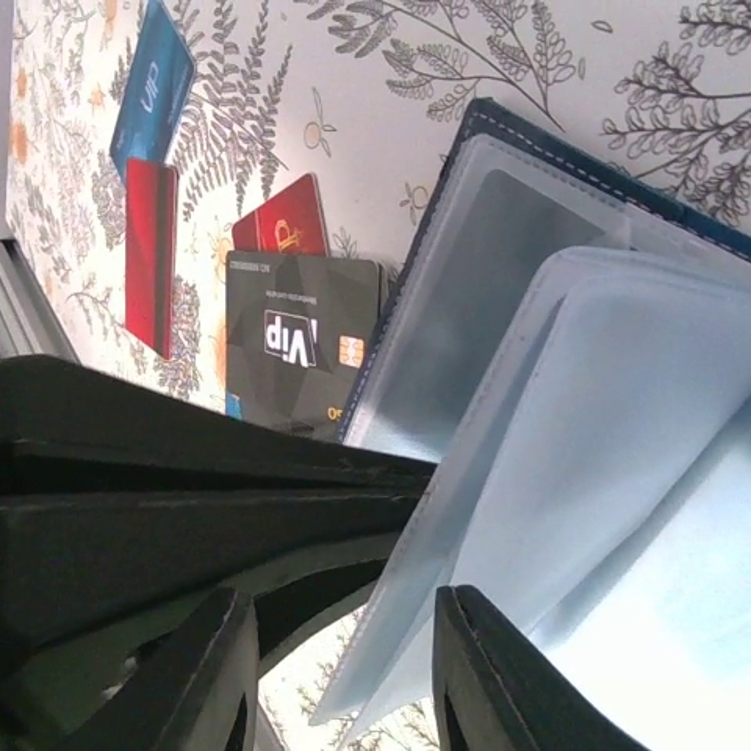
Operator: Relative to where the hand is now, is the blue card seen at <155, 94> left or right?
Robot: left
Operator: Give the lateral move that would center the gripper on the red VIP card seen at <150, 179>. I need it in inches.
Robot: left by 3.7 inches
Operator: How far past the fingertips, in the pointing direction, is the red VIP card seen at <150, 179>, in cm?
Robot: 23.6 centimetres
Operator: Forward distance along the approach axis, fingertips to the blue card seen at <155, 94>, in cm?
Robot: 23.8 centimetres
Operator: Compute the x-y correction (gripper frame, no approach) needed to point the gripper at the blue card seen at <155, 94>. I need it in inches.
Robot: left by 3.5 inches and up by 2.4 inches
